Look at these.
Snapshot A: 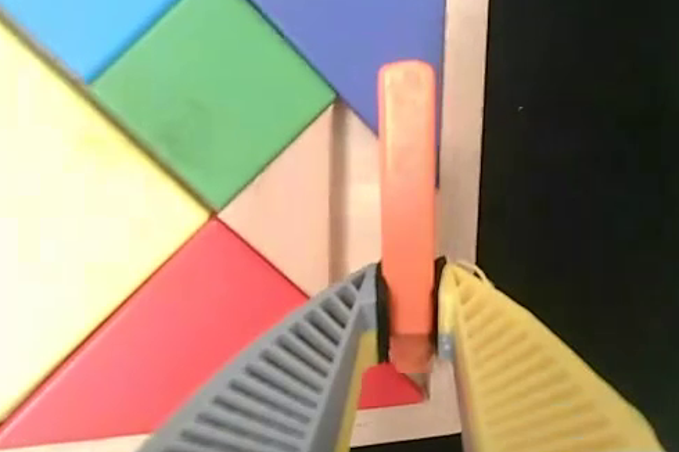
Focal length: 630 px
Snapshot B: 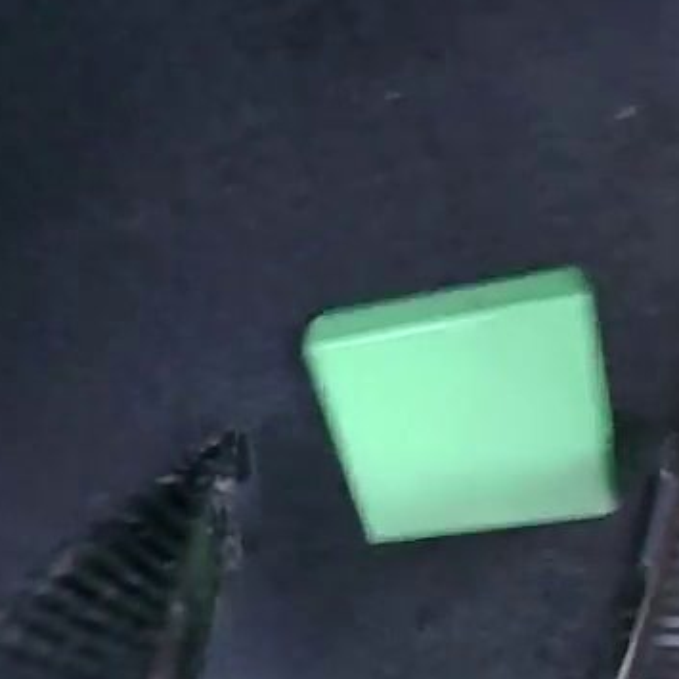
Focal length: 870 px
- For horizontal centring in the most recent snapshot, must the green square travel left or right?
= left
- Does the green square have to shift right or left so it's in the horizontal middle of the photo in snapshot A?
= right
